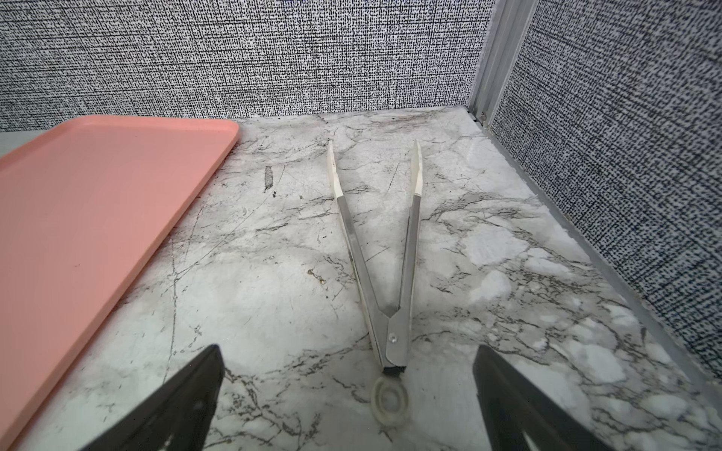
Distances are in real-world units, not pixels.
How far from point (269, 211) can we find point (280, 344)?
12.6cm

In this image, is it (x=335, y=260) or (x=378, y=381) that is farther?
(x=335, y=260)

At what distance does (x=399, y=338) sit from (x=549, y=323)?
11.3cm

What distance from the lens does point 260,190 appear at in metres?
0.280

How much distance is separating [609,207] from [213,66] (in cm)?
53.7

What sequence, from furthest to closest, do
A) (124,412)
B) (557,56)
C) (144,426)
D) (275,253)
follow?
(557,56) > (275,253) > (124,412) > (144,426)

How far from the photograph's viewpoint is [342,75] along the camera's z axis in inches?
15.97

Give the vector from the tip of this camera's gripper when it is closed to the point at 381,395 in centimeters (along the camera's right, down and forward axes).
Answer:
(2.0, 5.1, 5.9)

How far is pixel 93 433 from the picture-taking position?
0.470 feet

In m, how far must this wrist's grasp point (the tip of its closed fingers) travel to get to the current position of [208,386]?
0.048

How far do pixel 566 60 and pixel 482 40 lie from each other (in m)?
0.131

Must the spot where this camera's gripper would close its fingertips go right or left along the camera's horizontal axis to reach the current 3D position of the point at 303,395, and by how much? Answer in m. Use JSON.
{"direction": "left", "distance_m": 0.027}

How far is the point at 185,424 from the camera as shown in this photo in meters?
0.079

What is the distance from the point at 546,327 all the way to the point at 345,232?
0.544 feet

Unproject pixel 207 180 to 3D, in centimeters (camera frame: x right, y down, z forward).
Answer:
(-16.2, -3.9, 28.6)

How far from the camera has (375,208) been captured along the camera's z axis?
259 mm

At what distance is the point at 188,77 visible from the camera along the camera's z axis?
0.392 meters

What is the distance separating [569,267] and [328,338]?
0.668 feet

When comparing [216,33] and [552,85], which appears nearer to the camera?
[552,85]

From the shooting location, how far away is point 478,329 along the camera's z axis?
17.8cm

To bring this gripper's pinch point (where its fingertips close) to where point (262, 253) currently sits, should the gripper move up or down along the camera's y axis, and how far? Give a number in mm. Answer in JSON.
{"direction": "up", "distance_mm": 20}

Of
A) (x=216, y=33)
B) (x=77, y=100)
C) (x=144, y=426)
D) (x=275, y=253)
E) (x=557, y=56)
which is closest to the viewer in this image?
(x=144, y=426)

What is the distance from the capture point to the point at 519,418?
0.071 metres

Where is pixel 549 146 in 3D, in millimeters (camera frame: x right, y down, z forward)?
(262, -86, 332)

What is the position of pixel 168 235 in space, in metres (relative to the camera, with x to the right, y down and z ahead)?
(-0.173, 0.017, 0.240)

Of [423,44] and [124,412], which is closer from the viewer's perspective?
[124,412]

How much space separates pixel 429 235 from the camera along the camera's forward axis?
9.22 inches
